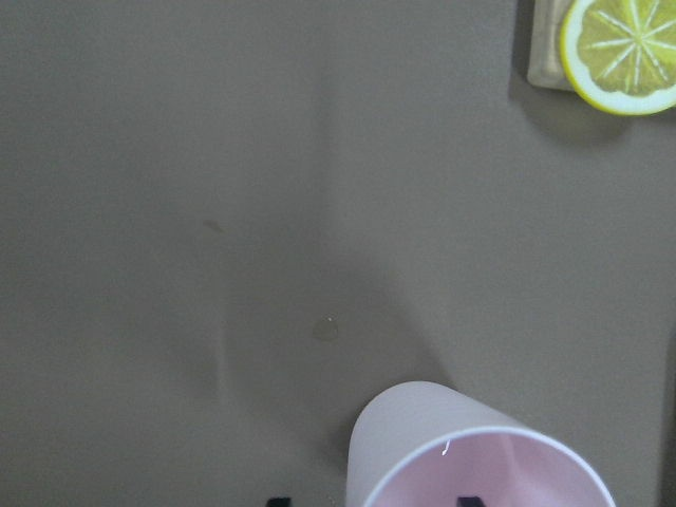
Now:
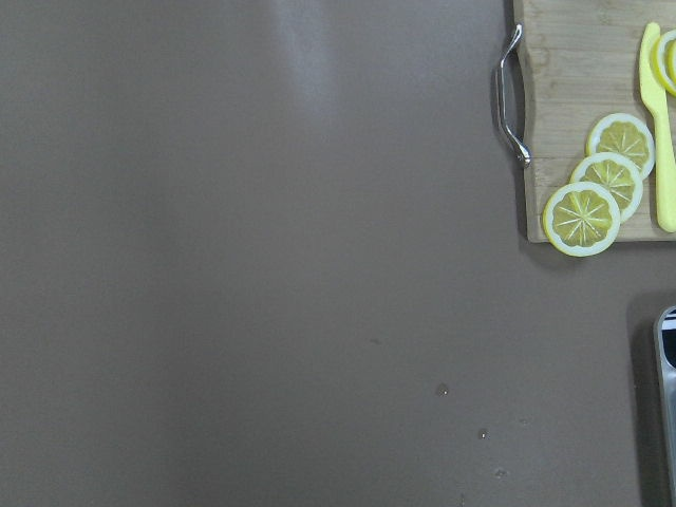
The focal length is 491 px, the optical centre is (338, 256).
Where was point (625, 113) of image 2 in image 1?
out of view
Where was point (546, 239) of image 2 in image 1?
[562, 74]
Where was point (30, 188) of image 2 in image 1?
out of view
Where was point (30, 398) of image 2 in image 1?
out of view
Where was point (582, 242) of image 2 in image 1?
[630, 87]
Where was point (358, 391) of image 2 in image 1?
[169, 311]
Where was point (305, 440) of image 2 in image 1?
[59, 386]
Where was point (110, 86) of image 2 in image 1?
out of view
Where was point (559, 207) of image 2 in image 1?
[596, 11]
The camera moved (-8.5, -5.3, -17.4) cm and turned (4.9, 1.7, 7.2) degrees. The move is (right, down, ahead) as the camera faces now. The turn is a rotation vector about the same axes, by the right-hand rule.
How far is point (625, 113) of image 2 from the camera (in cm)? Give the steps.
Match in image 1: out of view, so can't triangulate
Estimated depth ≈ 39.6 cm
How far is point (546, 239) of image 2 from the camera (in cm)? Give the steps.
Match in image 1: (562, 74)
Lens distortion: small
Corrected for the turn = (562, 74) rotated by (-4.9, -1.7, -7.2) degrees = (518, 98)
Parallax in y = 98 - 239 = -141 px
Pixels from centre = 98 - 256 = -158 px
Depth = (focal length × move down - pixels from centre × move ahead) / parallax = (491 × (-5.3) - (-158) × (-17.4)) / (-141) = (-2602.3 - 2749.2) / (-141) = -5351.5 / (-141) = 38.0 cm
